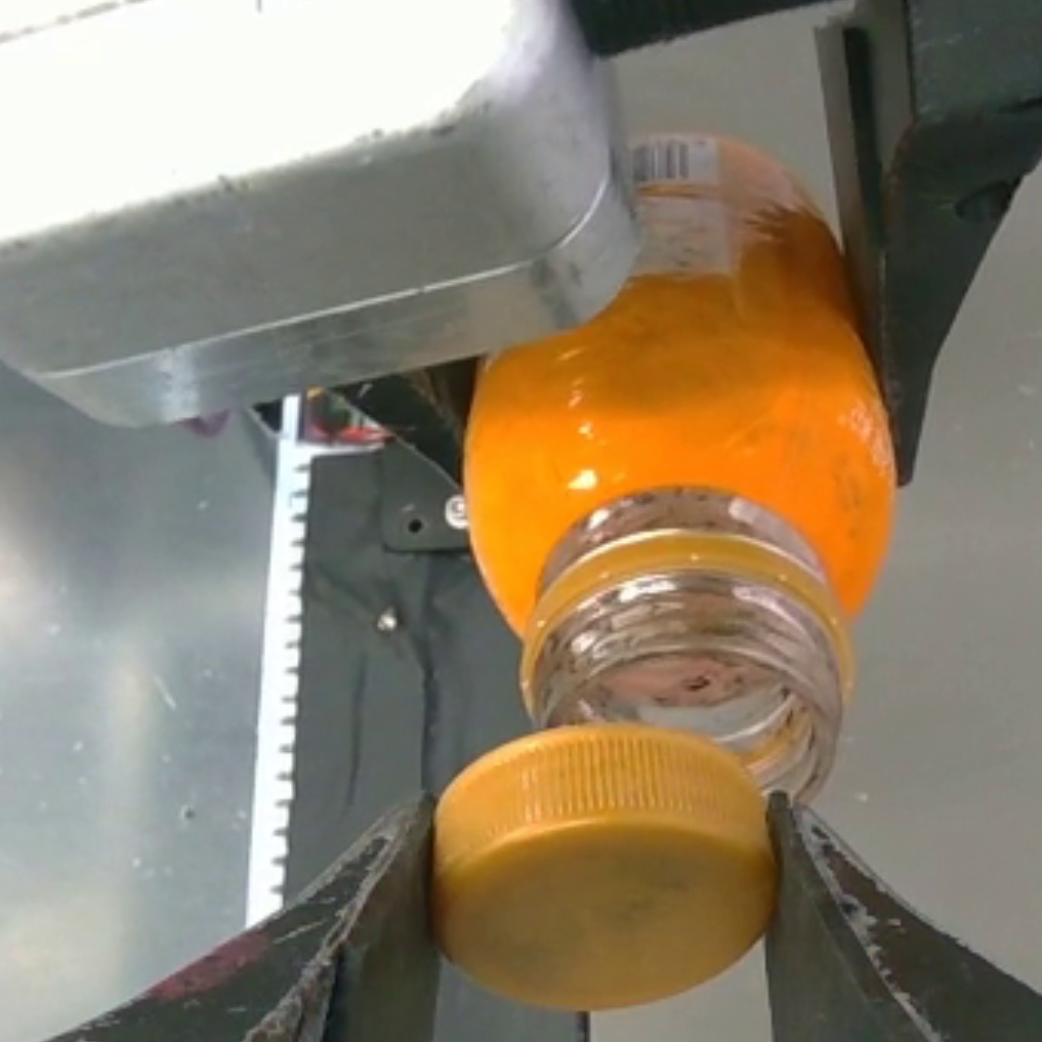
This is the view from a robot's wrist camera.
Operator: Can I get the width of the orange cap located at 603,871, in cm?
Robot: Around 3.5 centimetres.
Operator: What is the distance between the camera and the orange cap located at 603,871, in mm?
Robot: Around 123 millimetres.
